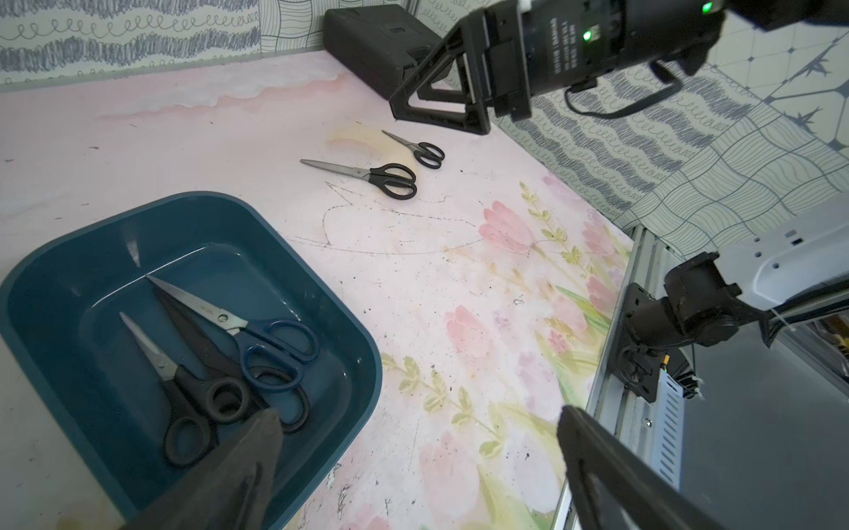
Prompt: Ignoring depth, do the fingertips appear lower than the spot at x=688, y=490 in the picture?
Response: no

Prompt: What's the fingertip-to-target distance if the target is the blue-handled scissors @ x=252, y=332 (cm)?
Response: 23.9

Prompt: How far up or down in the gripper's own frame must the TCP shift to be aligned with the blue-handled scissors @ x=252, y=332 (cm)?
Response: 9.4 down

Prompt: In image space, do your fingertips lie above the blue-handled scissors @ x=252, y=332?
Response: no

